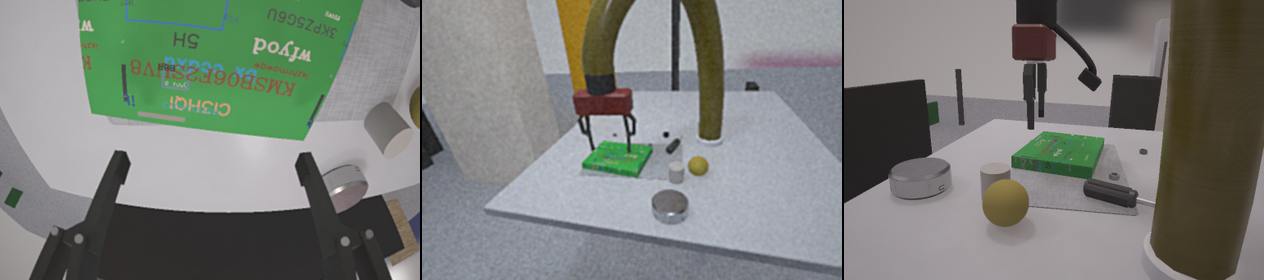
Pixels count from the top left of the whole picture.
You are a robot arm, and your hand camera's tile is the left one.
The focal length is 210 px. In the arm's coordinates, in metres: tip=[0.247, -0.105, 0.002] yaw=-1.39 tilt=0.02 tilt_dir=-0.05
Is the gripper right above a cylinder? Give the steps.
Cylinder: at (388, 130)
Where the gripper would land: (213, 113)
Offset right in the image ≈ 0.171 m
Offset up in the image ≈ -0.012 m
Image right, in the arm's axes = (cos(yaw), sin(yaw)) = (cos(-1.39), sin(-1.39)) = (0.180, -0.984)
Image up, in the arm's axes = (-sin(yaw), cos(yaw)) = (0.984, 0.180)
Move = offset right × image right + offset up × image up = 0.171 × (0.180, -0.984) + (-0.012) × (0.984, 0.180) = (0.019, -0.170) m
Target = tip + move = (0.247, -0.105) + (0.019, -0.170) = (0.266, -0.275) m
Distance to move = √(0.019² + (-0.170)²) = 0.171 m
Lined up (within 0.02 m)? 0.171 ≥ 0.02, so no
